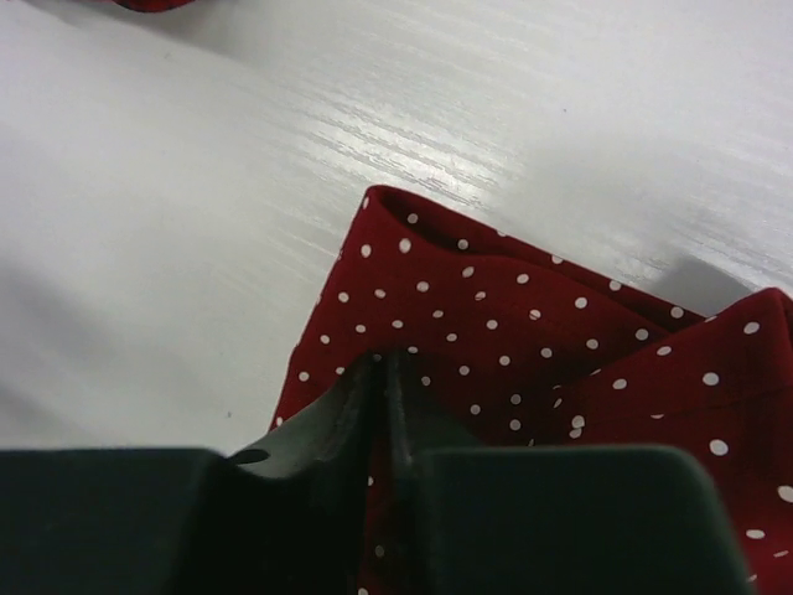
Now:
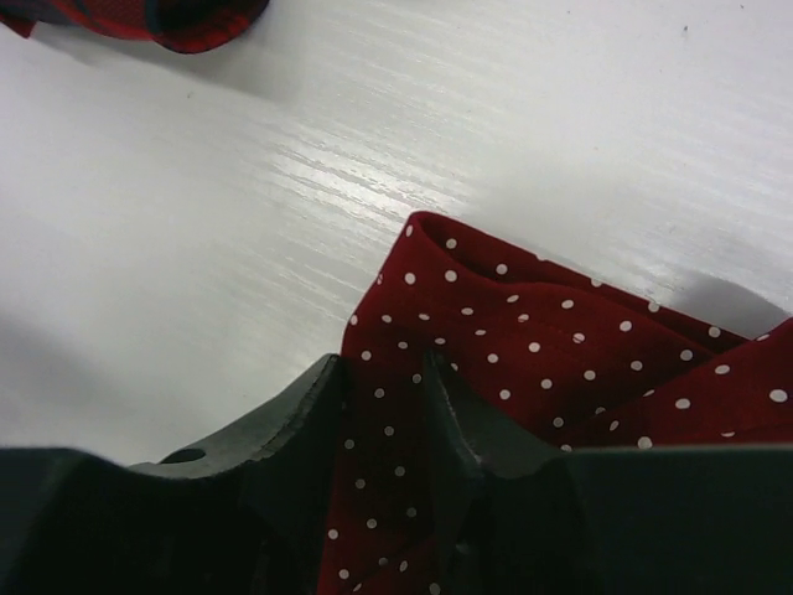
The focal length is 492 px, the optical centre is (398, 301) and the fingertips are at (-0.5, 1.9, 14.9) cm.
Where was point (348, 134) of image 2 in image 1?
[317, 95]
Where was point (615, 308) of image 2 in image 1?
[571, 284]
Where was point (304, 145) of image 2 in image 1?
[274, 106]
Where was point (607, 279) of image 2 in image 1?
[569, 255]
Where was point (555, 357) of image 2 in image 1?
[513, 334]
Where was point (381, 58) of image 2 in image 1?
[348, 16]
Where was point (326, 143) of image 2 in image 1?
[296, 104]
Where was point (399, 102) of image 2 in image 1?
[367, 62]
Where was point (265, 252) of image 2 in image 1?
[241, 214]
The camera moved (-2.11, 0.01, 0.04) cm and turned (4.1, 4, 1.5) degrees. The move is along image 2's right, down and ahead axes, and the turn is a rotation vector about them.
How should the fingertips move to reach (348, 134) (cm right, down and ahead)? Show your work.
Same point in image 1: (317, 95)
Lens distortion: small
Without the rotation = (317, 95) rotated by (-4.1, -4, -1.5) degrees = (279, 135)
Disparity in x = 279 − 348 = -69 px
Pixels from centre = 279 − 398 = -119 px
Depth = (focal length × move right − pixels from centre × move ahead) / disparity = (492 × (-2.11) − (-119) × 0.04) / (-69) = (-1038.12 − (-4.76)) / (-69) = -1033.36 / (-69) = 15.0 cm
Right of the camera = (x − centre x) × depth / focal length = (348 − 398) × 15.0 / 492 = -1.5 cm
Down from the camera = (y − centre y) × depth / focal length = (134 − 301) × 15.0 / 492 = -5.1 cm
From the fingertips = (right, down, depth) − fingertips = (-1.5, -5.1, 15.0) − (-0.5, 1.9, 14.9) = (-1.0, -7.0, 0.1) cm
If I closed now, would that point be between the fingertips? no
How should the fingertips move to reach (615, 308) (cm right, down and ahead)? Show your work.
Same point in image 1: (571, 284)
Lens distortion: small
Without the rotation = (571, 284) rotated by (-4.1, -4, -1.5) degrees = (533, 315)
Disparity in x = 533 − 615 = -82 px
Pixels from centre = 533 − 398 = 135 px
Depth = (focal length × move right − pixels from centre × move ahead) / disparity = (492 × (-2.11) − 135 × 0.04) / (-82) = (-1038.12 − 5.4) / (-82) = -1043.52 / (-82) = 12.7 cm
Right of the camera = (x − centre x) × depth / focal length = (615 − 398) × 12.7 / 492 = 5.6 cm
Down from the camera = (y − centre y) × depth / focal length = (308 − 301) × 12.7 / 492 = 0.2 cm
From the fingertips = (right, down, depth) − fingertips = (5.6, 0.2, 12.7) − (-0.5, 1.9, 14.9) = (6.1, -1.7, -2.2) cm
If I closed now, would that point be between the fingertips? no
